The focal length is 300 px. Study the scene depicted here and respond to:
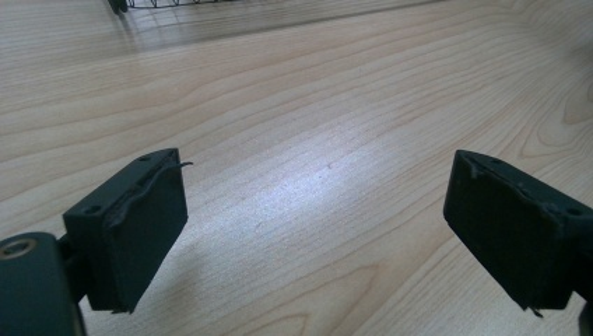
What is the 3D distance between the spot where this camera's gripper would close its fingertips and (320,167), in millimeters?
50

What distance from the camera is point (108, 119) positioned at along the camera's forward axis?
14.6 cm

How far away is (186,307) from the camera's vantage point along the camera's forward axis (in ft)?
0.378

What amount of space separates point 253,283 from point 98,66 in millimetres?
139

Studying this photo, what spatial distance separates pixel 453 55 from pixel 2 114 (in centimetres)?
29.2

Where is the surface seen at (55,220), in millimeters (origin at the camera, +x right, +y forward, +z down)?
(-96, 119, 21)

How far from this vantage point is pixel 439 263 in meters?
0.149

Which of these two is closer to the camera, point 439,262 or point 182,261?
point 182,261

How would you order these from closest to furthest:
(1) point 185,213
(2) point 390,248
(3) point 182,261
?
(1) point 185,213 → (3) point 182,261 → (2) point 390,248

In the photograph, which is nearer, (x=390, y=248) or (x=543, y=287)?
(x=543, y=287)

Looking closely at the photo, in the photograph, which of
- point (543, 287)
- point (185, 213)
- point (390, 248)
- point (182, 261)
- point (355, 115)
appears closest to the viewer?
point (543, 287)

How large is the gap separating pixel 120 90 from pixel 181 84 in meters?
0.030

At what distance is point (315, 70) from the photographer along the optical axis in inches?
7.79

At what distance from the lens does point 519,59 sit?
0.889 feet

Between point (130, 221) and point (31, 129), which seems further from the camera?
point (31, 129)

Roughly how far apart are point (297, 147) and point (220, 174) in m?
0.043

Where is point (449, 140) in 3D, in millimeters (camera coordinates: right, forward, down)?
(98, 195, -18)

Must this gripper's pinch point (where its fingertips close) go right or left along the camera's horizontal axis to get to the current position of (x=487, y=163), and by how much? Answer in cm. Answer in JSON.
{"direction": "right", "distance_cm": 4.4}

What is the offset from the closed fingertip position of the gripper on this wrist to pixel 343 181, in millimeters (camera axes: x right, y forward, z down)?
(15, 48, 5)

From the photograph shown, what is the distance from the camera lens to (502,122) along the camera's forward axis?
218 mm

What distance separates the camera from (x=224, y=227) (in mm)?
134

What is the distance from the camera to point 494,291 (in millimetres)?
148

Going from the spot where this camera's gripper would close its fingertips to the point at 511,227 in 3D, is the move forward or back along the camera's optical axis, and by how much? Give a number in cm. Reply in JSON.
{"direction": "back", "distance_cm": 3.7}

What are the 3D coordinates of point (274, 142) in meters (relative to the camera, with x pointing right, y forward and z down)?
(-0.012, 0.162, -0.014)

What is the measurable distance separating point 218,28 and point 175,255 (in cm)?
14.6

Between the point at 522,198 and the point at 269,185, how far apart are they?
0.336ft

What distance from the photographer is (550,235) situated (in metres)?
0.064
